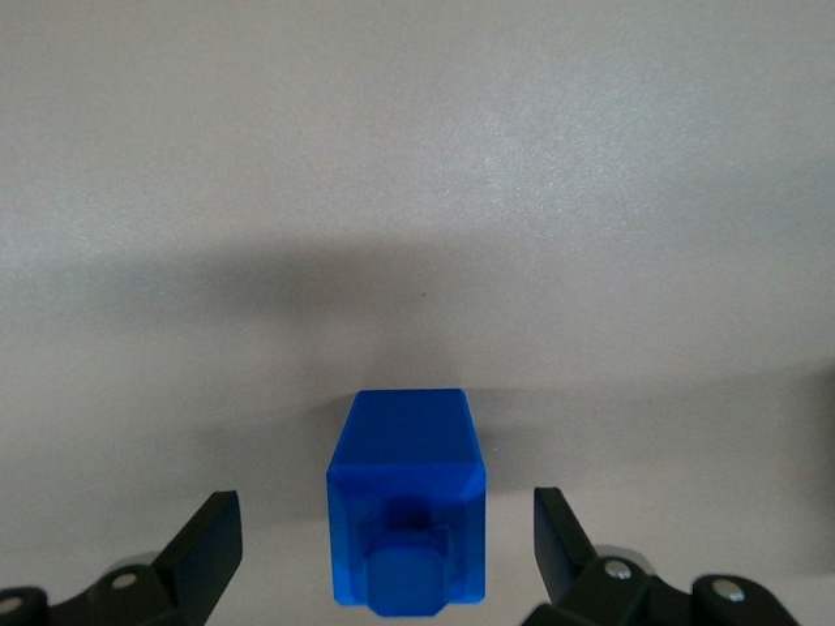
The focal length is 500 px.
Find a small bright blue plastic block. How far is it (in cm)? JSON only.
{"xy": [407, 476], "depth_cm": 14.6}
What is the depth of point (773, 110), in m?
0.192
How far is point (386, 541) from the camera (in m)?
0.135
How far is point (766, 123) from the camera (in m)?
0.193
